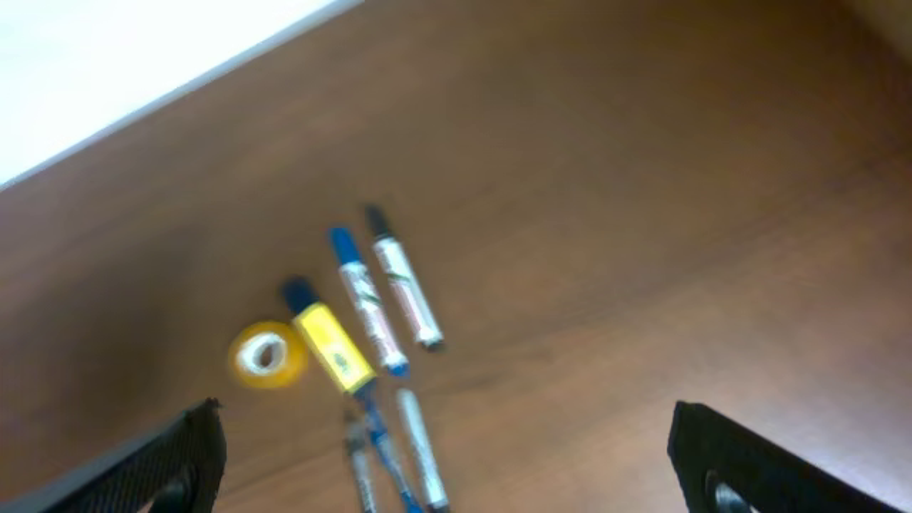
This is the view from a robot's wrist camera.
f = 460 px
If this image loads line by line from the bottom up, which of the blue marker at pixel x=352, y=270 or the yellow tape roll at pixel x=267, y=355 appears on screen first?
the yellow tape roll
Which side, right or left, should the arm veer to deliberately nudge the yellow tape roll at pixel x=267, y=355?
left
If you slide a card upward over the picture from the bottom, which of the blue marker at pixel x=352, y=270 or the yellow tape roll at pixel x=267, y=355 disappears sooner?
the yellow tape roll
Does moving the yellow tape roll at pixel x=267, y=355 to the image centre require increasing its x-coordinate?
yes
